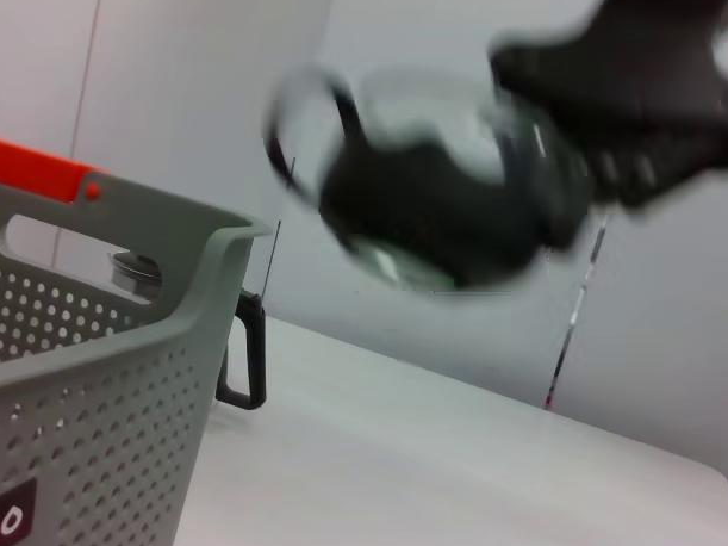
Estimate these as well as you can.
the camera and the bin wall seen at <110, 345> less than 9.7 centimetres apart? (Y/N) N
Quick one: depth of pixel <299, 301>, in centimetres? Pixel <299, 301> is at a depth of 96.4 centimetres.
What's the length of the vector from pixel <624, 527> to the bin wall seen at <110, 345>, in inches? Going straight from pixel <624, 527> to the bin wall seen at <110, 345> covers 19.3 inches.
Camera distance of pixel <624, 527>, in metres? The distance between the lens and pixel <624, 527> is 0.590 metres.
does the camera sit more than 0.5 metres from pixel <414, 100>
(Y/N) Y
